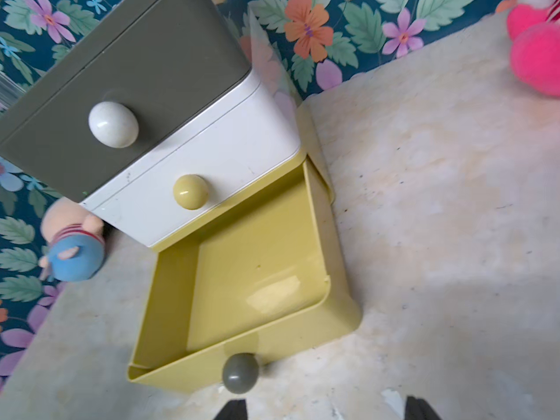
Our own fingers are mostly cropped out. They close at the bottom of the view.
[request] how far is the drawer at (160, 60) in front of gripper along the direction its pointing
Tell me briefly.
[reply] Something like 16 centimetres.
[request] how far is the grey ball knob at (239, 373) in front of gripper along the direction its pointing
Tell me briefly.
[reply] Something like 10 centimetres.
[request] Relative to the gripper, how far over to the left or right is the grey ball knob at (239, 373)? Reply in plain English.
[reply] 6 centimetres to the left to line up with the grey ball knob at (239, 373).
[request] sideways move needed to align with the drawer at (160, 60)? Tell me briefly.
[reply] 10 centimetres to the left, roughly.
